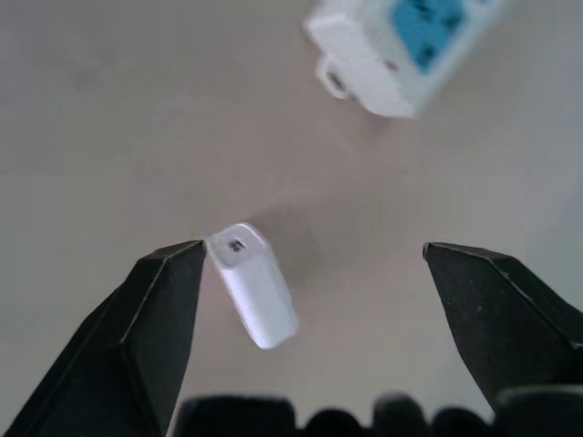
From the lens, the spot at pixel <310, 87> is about 19.2 centimetres away.
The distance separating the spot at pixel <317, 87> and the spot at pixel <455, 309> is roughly 14.3 centimetres.
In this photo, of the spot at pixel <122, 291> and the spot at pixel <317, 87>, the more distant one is the spot at pixel <317, 87>.
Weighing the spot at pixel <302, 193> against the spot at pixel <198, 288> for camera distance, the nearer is the spot at pixel <198, 288>.
